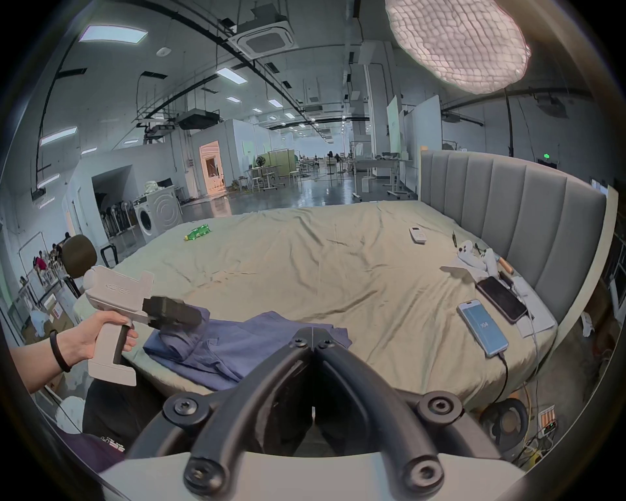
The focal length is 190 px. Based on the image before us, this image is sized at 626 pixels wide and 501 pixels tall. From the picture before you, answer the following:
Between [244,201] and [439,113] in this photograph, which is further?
[244,201]

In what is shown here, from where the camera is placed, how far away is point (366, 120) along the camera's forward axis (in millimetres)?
5724

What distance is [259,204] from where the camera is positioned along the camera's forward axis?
3.939 meters

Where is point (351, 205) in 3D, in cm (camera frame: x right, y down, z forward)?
(23.9, -28.0, 112.0)

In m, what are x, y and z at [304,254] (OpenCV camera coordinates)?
(-0.030, 0.014, 0.628)

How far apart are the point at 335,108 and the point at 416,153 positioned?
494.2cm

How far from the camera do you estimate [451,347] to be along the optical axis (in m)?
0.253

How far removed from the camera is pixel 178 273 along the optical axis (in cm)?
59.8

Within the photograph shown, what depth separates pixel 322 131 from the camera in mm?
6130

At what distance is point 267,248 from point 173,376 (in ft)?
1.782

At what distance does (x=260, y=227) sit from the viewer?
0.937 meters

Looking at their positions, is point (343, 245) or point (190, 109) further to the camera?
point (190, 109)

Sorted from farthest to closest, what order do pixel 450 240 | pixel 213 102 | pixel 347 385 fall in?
1. pixel 213 102
2. pixel 450 240
3. pixel 347 385

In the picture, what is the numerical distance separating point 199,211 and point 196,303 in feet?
17.050

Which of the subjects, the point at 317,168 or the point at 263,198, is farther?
the point at 317,168

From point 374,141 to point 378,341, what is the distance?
617.4cm

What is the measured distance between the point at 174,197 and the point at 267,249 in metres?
2.823

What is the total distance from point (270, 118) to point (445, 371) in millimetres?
8300

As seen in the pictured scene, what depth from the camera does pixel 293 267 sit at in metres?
0.565

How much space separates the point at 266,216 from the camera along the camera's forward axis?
112.4 centimetres

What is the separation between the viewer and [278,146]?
21.111 ft

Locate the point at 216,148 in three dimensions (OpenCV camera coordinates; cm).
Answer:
(-386.6, -410.4, 603.6)

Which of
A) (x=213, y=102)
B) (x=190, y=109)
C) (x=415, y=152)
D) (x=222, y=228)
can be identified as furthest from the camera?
(x=213, y=102)
